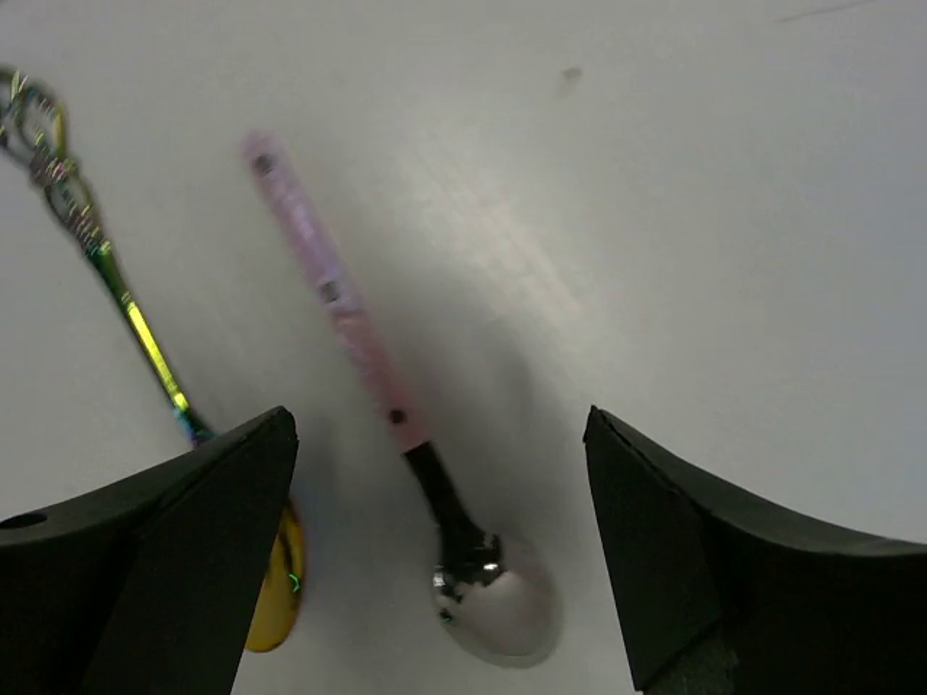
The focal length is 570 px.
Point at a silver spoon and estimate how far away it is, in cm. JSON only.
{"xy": [494, 592], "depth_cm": 20.5}
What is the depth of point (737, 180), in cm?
19.8
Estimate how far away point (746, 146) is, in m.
0.197
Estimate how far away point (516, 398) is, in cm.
20.3
